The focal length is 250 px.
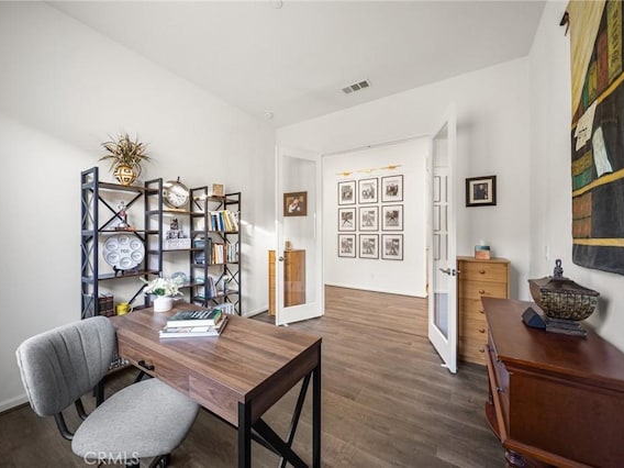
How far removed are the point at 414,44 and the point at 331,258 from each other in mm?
4420

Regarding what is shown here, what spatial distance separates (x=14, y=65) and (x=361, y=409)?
3742mm

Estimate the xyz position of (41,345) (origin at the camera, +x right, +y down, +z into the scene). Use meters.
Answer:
(-1.16, 0.48, 0.98)

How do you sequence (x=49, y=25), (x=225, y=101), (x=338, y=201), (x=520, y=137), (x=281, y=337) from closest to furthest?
(x=281, y=337) < (x=49, y=25) < (x=520, y=137) < (x=225, y=101) < (x=338, y=201)

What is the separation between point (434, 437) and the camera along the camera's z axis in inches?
64.5

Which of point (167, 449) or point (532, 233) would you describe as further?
point (532, 233)

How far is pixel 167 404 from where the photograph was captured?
1.17m

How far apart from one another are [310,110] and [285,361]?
363 cm

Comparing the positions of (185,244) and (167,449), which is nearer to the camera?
(167,449)

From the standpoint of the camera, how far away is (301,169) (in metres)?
3.82

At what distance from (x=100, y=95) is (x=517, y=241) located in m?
4.43

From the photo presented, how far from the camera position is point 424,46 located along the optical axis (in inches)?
98.6

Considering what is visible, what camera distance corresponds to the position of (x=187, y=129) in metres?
2.96

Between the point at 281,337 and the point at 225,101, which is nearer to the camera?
the point at 281,337

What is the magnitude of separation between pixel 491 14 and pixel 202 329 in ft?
10.8

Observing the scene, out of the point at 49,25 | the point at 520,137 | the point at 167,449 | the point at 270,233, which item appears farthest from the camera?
the point at 270,233

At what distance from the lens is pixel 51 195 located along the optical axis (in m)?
1.93

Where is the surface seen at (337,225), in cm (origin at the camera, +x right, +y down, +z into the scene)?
(59, -20, 598)

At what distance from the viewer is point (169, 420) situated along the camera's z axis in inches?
42.7

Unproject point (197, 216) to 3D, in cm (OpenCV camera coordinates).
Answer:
(-147, -22, 304)

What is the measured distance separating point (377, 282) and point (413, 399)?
3.55m

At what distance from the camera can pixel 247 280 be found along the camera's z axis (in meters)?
3.76

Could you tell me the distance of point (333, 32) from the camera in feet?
7.53
